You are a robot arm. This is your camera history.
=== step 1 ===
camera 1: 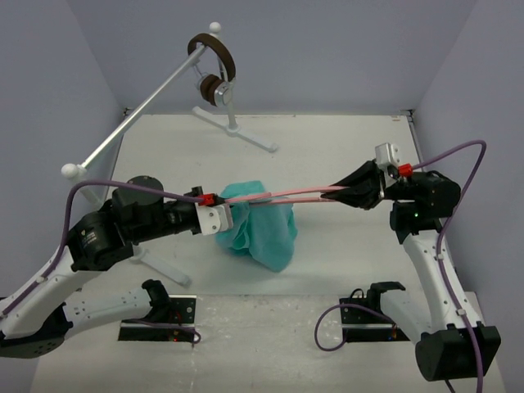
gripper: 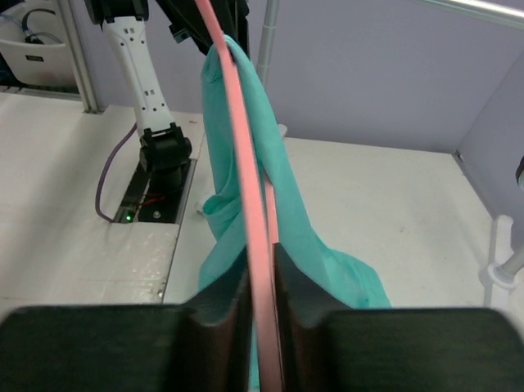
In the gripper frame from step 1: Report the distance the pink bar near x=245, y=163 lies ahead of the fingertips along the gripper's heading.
1.2 centimetres
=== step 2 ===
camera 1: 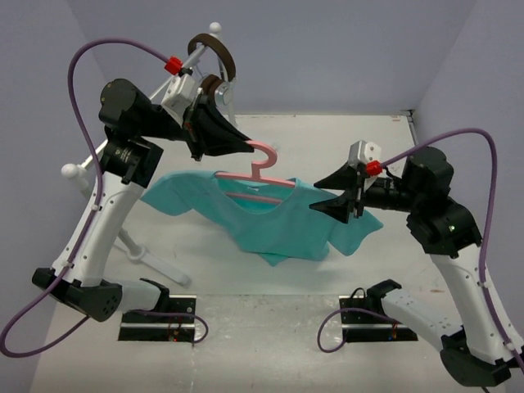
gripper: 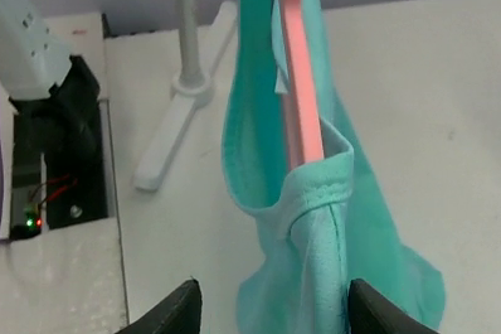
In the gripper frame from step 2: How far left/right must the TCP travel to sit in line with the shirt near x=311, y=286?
1.1 centimetres to the right
